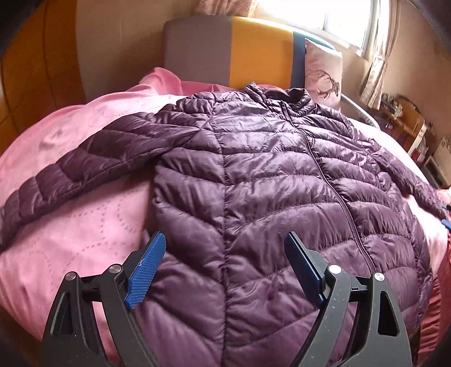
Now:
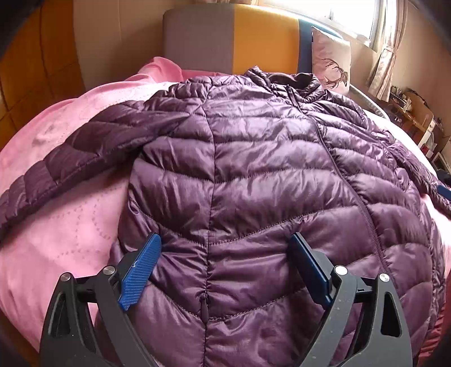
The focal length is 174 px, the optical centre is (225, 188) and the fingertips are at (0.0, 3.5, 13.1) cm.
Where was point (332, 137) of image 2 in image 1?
[319, 147]
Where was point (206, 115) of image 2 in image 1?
[213, 130]
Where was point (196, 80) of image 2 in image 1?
[201, 96]
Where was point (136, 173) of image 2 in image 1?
[161, 176]
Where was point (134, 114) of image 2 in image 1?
[150, 126]
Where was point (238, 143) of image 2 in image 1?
[241, 154]
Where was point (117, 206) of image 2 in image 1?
[140, 204]
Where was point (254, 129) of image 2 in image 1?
[254, 142]
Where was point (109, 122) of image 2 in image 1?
[127, 132]
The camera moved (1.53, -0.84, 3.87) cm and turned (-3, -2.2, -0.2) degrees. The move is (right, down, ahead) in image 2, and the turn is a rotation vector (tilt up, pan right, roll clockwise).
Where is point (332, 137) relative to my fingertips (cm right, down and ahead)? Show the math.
Match in image 1: (319, 147)
Lens distortion: too large to triangulate
Estimated depth ≈ 19.5 cm
Right of the camera ≈ 14.4 cm
Down from the camera ≈ -7.0 cm
Offset = (right, down, depth) − fingertips = (14.4, -7.0, 19.5) − (0.0, 3.5, 13.1) = (14.4, -10.5, 6.4) cm
If I closed now, would that point be between the fingertips? no
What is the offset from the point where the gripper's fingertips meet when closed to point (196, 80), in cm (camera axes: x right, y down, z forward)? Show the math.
Match in image 1: (201, 96)
Lens distortion: too large to triangulate
Estimated depth ≈ 25.6 cm
Right of the camera ≈ -5.1 cm
Down from the camera ≈ -18.7 cm
Offset = (right, down, depth) − fingertips = (-5.1, -18.7, 25.6) − (0.0, 3.5, 13.1) = (-5.1, -22.2, 12.5) cm
If I closed now, would that point be between the fingertips? no
